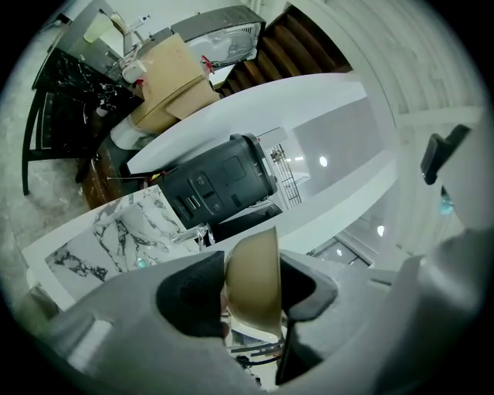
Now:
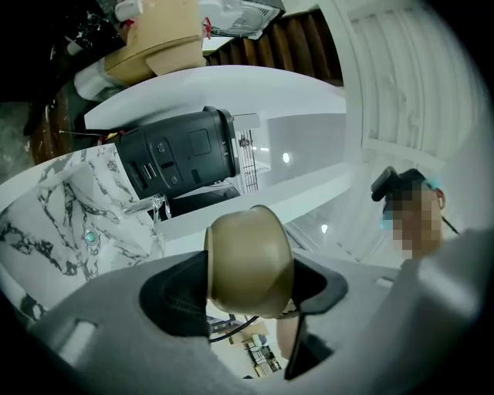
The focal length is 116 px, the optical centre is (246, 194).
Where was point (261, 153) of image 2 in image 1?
[296, 163]
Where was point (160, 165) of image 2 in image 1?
[202, 196]
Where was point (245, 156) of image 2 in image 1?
[281, 171]
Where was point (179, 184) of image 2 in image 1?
[221, 210]
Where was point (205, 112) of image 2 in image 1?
[232, 140]
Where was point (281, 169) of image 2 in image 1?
[321, 174]
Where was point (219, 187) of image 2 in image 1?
[260, 207]
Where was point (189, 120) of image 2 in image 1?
[220, 151]
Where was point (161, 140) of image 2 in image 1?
[199, 173]
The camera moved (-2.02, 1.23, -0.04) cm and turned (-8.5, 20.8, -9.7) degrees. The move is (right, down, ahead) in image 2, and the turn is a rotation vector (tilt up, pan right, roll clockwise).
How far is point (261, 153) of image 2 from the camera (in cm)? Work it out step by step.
Match in image 1: (296, 163)
Lens distortion: small
Without the rotation = (296, 163) rotated by (8.5, -20.8, 9.7) degrees = (258, 153)
Shift in x = 258 − 261 = -3 px, too small to triangulate
Estimated depth ≈ 544.3 cm
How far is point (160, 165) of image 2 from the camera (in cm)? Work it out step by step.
Match in image 1: (202, 196)
Lens distortion: too large to triangulate
Estimated depth ≈ 64.9 cm
